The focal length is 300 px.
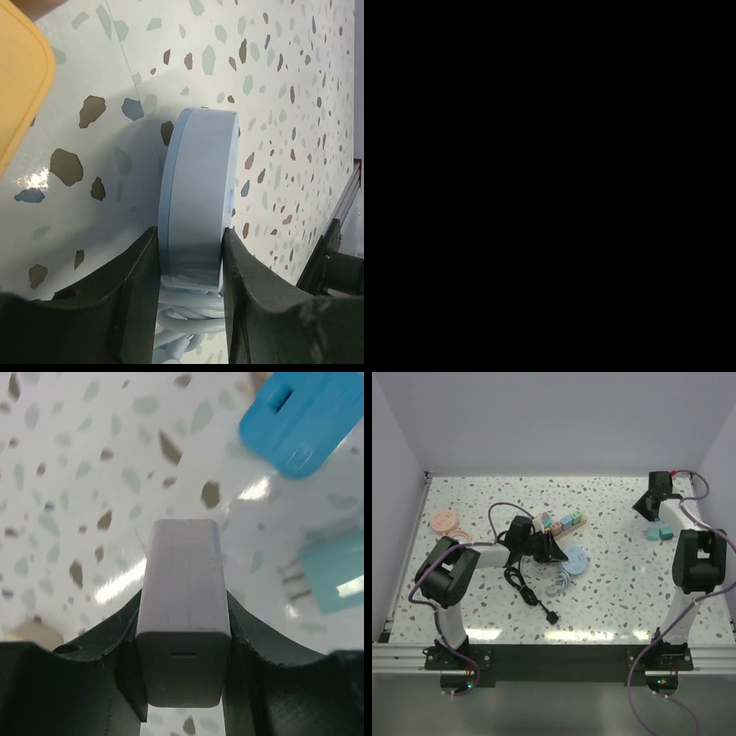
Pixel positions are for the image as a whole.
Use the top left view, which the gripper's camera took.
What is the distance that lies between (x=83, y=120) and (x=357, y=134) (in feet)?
2.093

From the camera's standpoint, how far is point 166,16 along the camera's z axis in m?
0.178

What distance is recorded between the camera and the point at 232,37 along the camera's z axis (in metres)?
0.231

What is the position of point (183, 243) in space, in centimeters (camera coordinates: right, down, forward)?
(0.1, 2.6, 12.6)

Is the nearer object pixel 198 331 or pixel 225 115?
pixel 225 115

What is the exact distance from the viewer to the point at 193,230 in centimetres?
12.4

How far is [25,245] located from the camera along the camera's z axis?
136 millimetres

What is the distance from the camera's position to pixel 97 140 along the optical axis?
0.155 metres

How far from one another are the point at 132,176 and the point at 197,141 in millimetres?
59

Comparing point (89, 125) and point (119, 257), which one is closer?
point (119, 257)

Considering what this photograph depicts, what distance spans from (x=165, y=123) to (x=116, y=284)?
0.414 ft

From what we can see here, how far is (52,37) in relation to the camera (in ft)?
0.437

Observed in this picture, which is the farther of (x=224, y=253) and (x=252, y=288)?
(x=224, y=253)

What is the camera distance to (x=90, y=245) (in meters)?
0.160

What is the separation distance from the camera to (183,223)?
12.4 cm

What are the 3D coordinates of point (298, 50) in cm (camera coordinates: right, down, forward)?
(13.3, -15.0, 32.7)

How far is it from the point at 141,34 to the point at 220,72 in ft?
0.256

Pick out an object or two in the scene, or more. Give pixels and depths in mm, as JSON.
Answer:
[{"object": "blue disc", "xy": [198, 174], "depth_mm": 124}]
